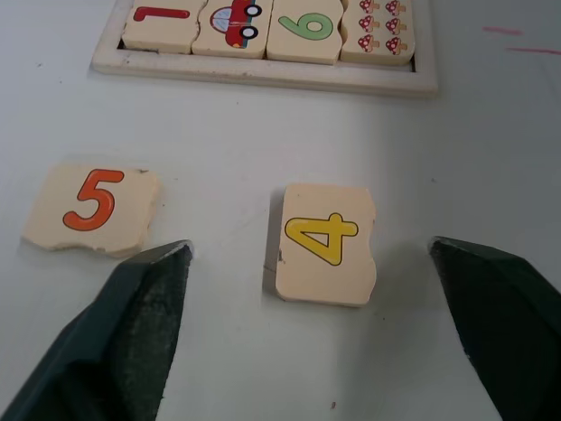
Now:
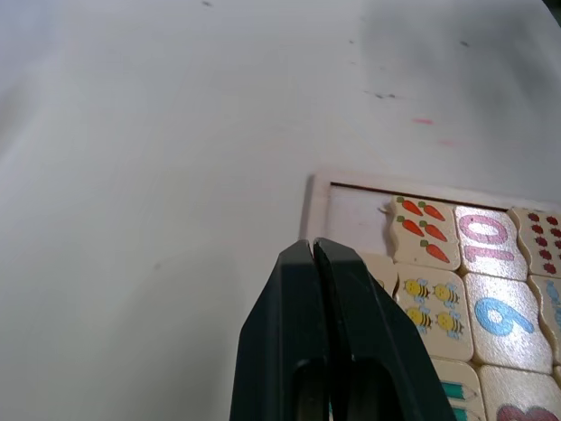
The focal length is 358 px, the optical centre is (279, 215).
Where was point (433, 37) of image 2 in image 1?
out of view
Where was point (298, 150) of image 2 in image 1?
out of view
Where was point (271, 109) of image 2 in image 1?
out of view
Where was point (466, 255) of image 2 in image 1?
out of view
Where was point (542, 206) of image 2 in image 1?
out of view
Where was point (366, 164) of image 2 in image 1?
out of view
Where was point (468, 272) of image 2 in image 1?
out of view
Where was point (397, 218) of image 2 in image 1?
out of view
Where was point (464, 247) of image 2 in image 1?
out of view
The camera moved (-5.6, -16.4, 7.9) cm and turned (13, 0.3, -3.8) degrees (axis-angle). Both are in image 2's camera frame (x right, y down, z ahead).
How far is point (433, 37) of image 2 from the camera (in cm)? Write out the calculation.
Match in image 1: out of view, so can't triangulate
Estimated depth ≈ 26.9 cm
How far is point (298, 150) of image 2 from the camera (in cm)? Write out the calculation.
Match in image 1: out of view, so can't triangulate
Estimated depth ≈ 19.0 cm
